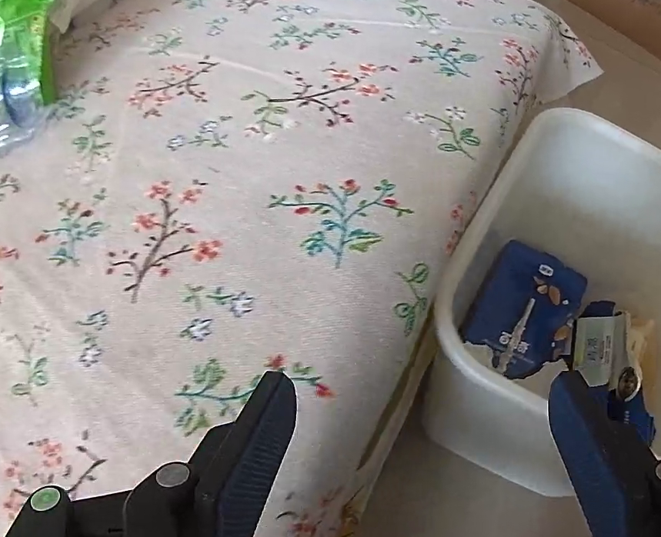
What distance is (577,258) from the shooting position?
39.5 cm

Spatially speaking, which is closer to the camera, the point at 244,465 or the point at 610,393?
the point at 244,465

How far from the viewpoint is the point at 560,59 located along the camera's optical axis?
295 millimetres

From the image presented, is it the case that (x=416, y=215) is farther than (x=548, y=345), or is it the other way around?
(x=548, y=345)

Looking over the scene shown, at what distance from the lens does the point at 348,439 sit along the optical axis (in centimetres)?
15.6

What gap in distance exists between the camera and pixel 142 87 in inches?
9.95

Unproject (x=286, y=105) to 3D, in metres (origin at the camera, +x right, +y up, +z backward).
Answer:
(-0.025, 0.083, -0.233)

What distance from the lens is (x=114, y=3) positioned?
0.324 m

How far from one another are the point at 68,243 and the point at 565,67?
351mm

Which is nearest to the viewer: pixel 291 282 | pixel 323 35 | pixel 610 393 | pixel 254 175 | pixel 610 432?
pixel 610 432

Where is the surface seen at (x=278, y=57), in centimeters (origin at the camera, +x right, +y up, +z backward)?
(-3.5, 12.2, -25.7)

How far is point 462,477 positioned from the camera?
41.1cm

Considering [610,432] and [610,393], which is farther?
[610,393]

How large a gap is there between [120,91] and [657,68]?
1.061 m

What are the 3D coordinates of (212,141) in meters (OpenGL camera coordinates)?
(-0.060, 0.061, -0.222)

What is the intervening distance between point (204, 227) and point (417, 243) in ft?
0.293

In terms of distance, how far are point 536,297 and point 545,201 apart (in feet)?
0.307

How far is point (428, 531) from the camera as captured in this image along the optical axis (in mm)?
389

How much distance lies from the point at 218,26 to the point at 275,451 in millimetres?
279

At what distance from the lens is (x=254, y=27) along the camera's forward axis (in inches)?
10.97

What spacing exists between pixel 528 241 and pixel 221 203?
32.0 cm

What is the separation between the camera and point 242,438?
90 millimetres

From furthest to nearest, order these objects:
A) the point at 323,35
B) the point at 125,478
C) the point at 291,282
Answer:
the point at 323,35 → the point at 291,282 → the point at 125,478
